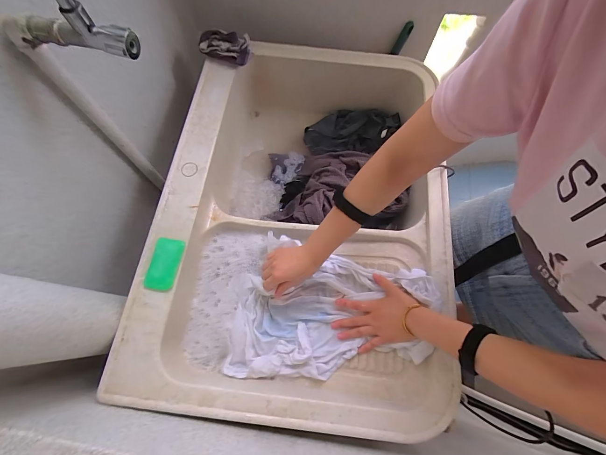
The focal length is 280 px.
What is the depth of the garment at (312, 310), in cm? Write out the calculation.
Edge pixels: (238, 299), (439, 303)
Real span ≈ 39.6 cm
Apparent span = √((439 - 238)² + (303 - 299)²) = 201 px
Depth = focal length · real span / apparent span = 280 · 39.6 / 201 = 55.2 cm
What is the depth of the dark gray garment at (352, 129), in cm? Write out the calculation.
Edge pixels: (304, 129), (399, 127)
Real span ≈ 28.2 cm
Apparent span = √((399 - 304)² + (129 - 127)²) = 95 px
Depth = focal length · real span / apparent span = 280 · 28.2 / 95 = 83.1 cm
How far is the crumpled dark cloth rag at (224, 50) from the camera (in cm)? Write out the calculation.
Edge pixels: (199, 40), (250, 51)
Real span ≈ 12.8 cm
Apparent span = √((250 - 199)² + (51 - 40)²) = 52 px
Depth = focal length · real span / apparent span = 280 · 12.8 / 52 = 68.9 cm
